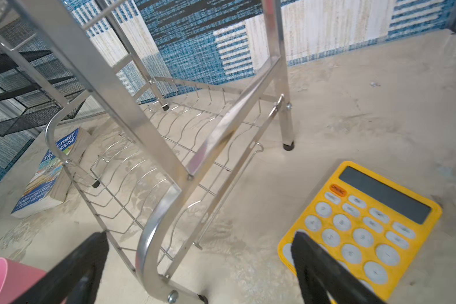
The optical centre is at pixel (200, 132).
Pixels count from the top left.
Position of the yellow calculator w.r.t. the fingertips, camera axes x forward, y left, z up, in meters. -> (0.105, -0.175, -0.032)
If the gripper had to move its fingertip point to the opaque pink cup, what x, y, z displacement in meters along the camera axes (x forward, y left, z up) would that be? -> (0.141, 0.218, -0.111)
